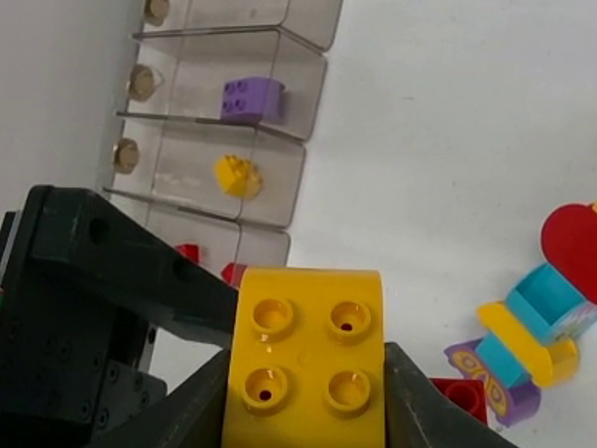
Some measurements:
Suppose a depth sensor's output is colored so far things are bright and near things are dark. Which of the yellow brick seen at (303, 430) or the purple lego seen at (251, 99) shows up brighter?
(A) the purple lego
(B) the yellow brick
(A)
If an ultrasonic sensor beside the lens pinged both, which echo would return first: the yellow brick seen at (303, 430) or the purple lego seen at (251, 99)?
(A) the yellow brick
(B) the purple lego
(A)
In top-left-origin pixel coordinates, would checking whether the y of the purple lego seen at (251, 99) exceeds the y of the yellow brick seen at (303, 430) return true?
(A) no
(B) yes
(A)
